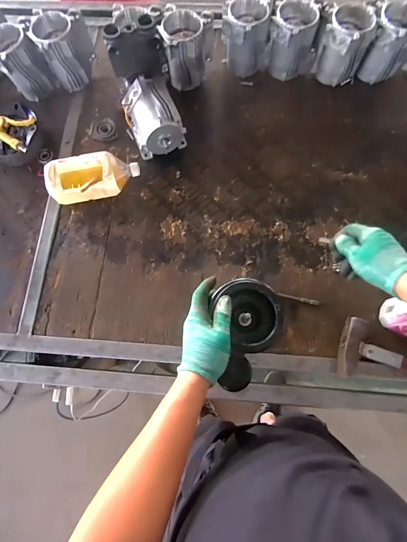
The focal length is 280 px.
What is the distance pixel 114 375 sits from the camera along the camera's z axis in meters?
0.578

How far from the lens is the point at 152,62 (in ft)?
2.042

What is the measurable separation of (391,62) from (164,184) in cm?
65.0

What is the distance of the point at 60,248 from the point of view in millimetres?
668

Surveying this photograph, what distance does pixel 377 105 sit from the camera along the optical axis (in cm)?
76.7

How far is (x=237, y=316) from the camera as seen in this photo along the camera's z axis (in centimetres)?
50.3

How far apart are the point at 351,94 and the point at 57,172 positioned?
2.576 ft

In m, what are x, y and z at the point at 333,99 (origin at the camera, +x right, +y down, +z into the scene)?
(0.351, -0.462, 0.779)

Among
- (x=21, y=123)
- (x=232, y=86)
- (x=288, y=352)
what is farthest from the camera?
(x=232, y=86)

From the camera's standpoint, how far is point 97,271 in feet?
2.150

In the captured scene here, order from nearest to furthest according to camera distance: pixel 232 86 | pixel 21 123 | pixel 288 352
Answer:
1. pixel 288 352
2. pixel 21 123
3. pixel 232 86

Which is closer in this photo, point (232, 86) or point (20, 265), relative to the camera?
point (20, 265)

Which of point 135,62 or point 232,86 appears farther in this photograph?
point 232,86

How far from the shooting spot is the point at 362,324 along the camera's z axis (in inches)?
22.87

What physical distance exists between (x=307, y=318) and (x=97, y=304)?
46.6cm

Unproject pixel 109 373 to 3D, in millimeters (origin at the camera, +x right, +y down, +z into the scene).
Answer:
(-193, 211, 582)

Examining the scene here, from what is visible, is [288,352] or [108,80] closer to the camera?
[288,352]

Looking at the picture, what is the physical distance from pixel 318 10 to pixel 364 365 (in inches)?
31.76

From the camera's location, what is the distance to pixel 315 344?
0.612 meters

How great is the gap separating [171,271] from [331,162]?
1.598 feet

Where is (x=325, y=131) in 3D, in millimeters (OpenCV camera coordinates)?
(319, -365, 754)

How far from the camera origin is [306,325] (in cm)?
62.3

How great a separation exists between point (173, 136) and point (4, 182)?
45.0 cm
